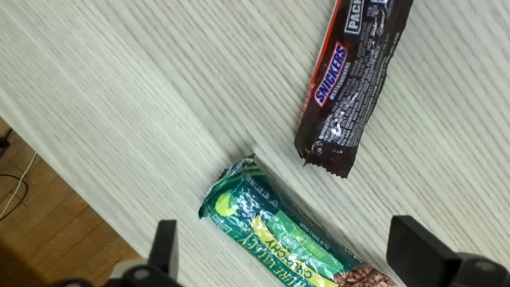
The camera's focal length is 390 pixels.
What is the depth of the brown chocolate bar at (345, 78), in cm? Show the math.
True size ≈ 3.6 cm
Edges: (314, 68), (382, 90)
Size in the image = √((382 - 314)² + (90 - 68)²) = 71 px
Distance = focal length × true size / size in the image = 390 × 3.6 / 71 = 19.8 cm
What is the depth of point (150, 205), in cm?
26.0
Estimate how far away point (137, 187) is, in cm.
25.7
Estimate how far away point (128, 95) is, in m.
0.236
